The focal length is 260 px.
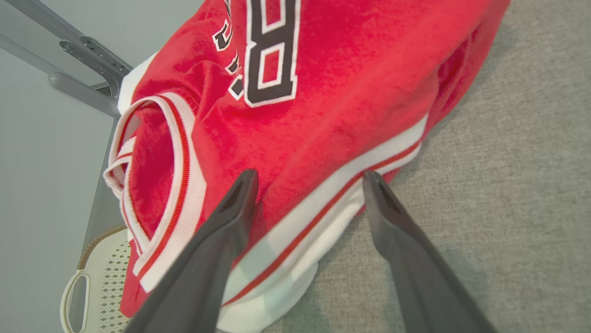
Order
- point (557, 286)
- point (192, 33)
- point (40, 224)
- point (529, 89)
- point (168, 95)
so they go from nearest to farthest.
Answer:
point (557, 286), point (529, 89), point (168, 95), point (192, 33), point (40, 224)

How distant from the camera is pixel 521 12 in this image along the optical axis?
0.13 metres

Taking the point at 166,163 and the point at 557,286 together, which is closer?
the point at 557,286

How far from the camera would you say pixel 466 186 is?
111 millimetres

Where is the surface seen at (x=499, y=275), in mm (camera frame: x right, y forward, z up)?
(80, 97, -43)

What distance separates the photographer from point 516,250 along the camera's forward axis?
0.320 ft

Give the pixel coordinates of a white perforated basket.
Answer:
(95,296)

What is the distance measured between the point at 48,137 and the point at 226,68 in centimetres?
59.8

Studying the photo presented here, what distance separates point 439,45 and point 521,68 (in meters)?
0.06

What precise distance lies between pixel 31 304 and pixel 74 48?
55.0cm

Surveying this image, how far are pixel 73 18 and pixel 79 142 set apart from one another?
0.29 m

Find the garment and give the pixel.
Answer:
[334,87]

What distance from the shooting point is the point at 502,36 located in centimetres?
12.5

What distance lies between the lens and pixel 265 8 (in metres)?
0.10

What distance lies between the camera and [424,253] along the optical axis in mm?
67

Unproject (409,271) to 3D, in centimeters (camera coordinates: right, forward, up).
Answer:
(3.0, 6.7, -2.7)

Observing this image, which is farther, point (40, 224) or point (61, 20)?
point (61, 20)

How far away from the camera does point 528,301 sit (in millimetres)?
91

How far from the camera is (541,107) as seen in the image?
0.357ft
